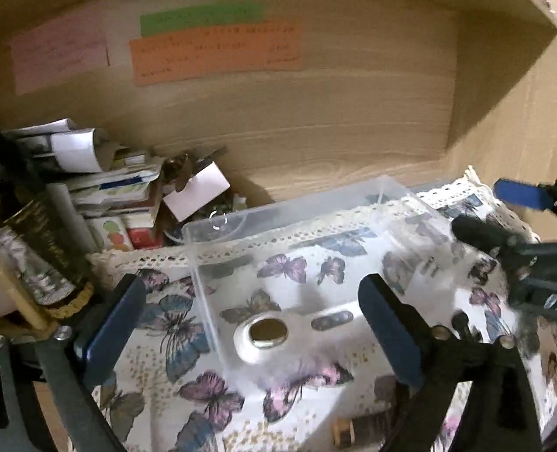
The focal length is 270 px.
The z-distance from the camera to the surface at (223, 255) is 0.29 meters.
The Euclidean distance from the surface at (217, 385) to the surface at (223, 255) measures 0.14 meters.
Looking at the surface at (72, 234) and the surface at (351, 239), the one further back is the surface at (351, 239).
